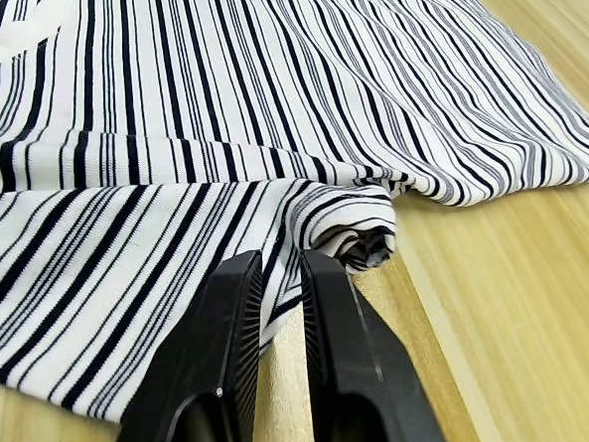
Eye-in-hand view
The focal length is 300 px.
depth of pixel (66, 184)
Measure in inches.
4.2 inches
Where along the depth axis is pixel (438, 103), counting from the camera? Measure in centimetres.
20.5 centimetres
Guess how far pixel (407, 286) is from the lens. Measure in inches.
5.1 inches
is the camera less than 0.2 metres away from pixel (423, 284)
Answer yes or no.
yes
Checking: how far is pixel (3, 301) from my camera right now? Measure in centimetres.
8.5 centimetres
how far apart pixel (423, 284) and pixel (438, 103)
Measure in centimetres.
13.2 centimetres
